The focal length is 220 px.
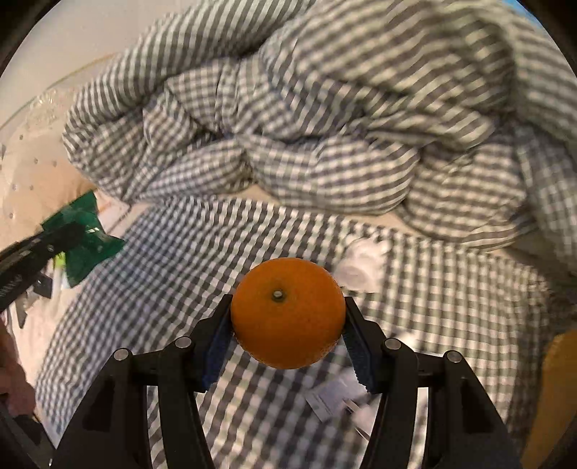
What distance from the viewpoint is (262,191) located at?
15.48 inches

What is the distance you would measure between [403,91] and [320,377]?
0.990 ft

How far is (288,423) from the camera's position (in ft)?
0.493

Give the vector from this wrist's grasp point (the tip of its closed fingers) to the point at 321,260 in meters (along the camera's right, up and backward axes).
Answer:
(0.038, 0.015, -0.139)

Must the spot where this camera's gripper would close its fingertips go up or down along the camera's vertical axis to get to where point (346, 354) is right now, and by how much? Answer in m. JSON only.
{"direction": "down", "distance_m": 0.072}

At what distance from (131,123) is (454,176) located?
52.9 centimetres

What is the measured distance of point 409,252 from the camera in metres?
0.251

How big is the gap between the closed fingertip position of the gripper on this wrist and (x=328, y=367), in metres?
0.106

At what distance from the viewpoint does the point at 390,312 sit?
213mm

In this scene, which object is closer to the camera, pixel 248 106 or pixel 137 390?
pixel 137 390

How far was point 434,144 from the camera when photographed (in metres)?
0.215

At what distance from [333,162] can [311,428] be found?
30.4cm

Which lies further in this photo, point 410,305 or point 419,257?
point 419,257

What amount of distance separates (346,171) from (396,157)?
0.069 metres

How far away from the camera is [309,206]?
1.049 feet

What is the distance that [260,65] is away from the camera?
0.832ft

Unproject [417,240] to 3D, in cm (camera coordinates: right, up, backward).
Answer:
(16.7, 0.2, -25.7)

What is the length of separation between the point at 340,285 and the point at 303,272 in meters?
0.154

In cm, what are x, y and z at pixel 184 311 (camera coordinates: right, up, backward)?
(-12.6, -8.4, -24.0)

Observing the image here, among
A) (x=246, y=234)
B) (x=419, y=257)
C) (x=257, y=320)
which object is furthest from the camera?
(x=246, y=234)

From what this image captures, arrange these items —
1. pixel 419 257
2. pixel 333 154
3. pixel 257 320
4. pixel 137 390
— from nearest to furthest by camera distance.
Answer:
1. pixel 137 390
2. pixel 257 320
3. pixel 419 257
4. pixel 333 154

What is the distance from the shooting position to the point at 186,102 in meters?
0.291

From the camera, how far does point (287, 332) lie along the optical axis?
83 millimetres

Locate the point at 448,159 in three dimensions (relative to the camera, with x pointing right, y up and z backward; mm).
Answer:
(204, 106, -217)

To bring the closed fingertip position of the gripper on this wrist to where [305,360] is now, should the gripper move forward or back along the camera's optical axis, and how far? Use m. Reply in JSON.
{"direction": "back", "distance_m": 0.040}

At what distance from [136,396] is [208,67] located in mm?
410

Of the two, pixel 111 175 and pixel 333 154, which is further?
pixel 111 175
